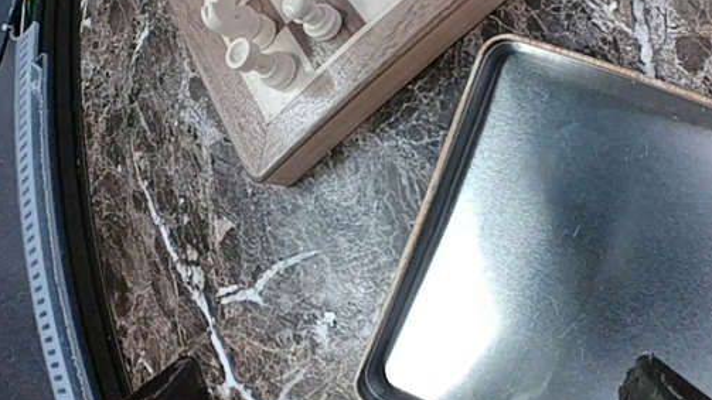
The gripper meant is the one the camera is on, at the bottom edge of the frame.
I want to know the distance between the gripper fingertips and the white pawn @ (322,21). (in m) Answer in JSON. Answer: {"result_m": 0.150}
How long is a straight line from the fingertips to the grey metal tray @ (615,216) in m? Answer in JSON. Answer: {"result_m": 0.116}
